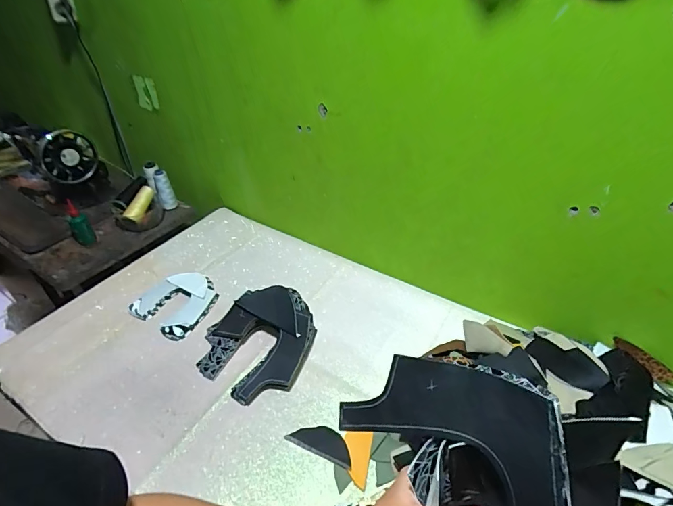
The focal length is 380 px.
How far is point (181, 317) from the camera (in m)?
0.79
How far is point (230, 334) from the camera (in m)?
0.67
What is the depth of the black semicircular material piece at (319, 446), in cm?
57.8
